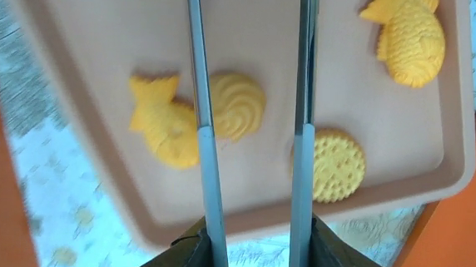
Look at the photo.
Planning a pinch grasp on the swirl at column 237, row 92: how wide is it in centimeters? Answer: 3.2 centimeters
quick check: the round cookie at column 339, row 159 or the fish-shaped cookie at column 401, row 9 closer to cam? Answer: The fish-shaped cookie
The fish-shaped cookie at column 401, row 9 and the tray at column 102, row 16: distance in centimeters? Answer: 16.5 centimeters
